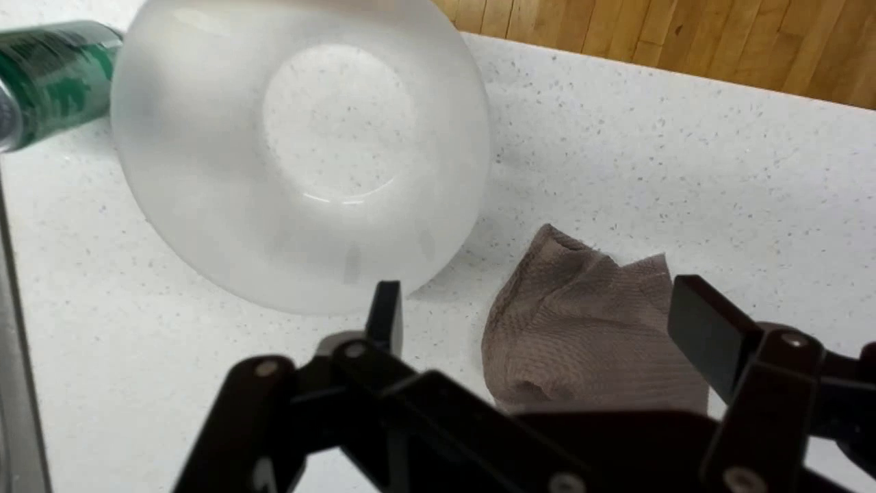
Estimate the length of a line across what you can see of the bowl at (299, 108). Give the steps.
Actual size ~ 19.7 cm
Opposite edges: (120, 157), (491, 157)
Size in the image = 491 - 120 = 371 px
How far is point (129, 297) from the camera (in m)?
0.400
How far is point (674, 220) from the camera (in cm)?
36.4
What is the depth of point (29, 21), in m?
0.323
